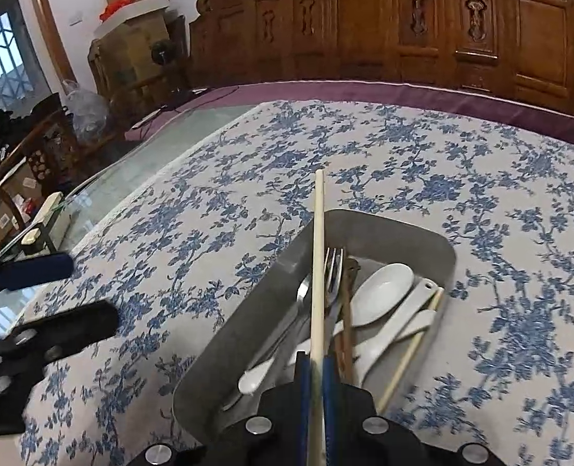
Based on this photo, what's the distance between the spot at (176, 215) and the spot at (252, 293)?
A) 0.27 m
B) 0.15 m
Answer:
A)
Is it the spot at (392, 288) or the spot at (148, 217) that's closer to the camera?
A) the spot at (148, 217)
B) the spot at (392, 288)
Answer:
B)
For this image, is the camera closer to the spot at (390, 461) or not, when compared with the spot at (520, 451)?
A) No
B) Yes
Answer:
B)
How far would I have to move to get from the spot at (520, 451) to the spot at (390, 461) in a straight line?
A) 0.36 m
B) 0.17 m
Answer:
B)
Guess how far the spot at (555, 400) is from the lens.
A) 0.07 m
B) 0.14 m
C) 0.32 m
Answer:
B)
